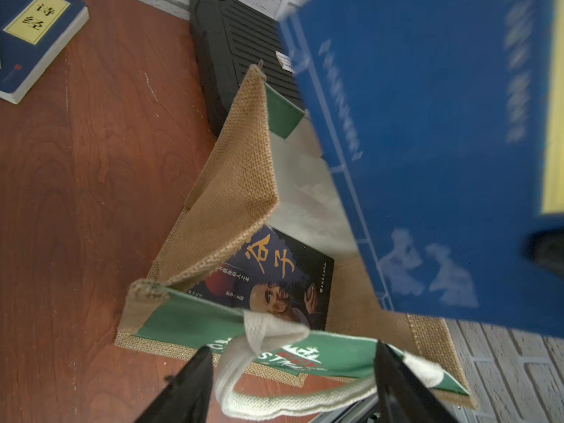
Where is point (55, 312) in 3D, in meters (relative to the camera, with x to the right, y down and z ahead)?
(-0.228, 0.095, 0.251)

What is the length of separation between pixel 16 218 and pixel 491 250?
405 millimetres

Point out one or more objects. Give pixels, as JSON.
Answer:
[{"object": "white handle", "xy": [256, 337]}]

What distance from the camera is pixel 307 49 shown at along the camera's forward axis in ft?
0.32

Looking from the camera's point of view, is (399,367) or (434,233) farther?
(434,233)

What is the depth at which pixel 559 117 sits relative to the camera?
6.6 centimetres

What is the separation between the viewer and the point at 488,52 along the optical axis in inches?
2.67

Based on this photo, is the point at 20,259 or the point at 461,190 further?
the point at 20,259

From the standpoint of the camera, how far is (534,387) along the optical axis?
408 millimetres

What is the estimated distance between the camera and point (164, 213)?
33.8 cm

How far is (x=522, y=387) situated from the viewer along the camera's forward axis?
422 millimetres

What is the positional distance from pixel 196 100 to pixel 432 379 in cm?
47.9

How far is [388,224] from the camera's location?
0.413ft

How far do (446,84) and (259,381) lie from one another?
36.0cm

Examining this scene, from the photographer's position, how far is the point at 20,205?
26.9 cm

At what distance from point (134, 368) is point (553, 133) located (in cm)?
36.2

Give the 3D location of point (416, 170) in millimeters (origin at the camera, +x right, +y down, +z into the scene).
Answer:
(58, -16, 99)
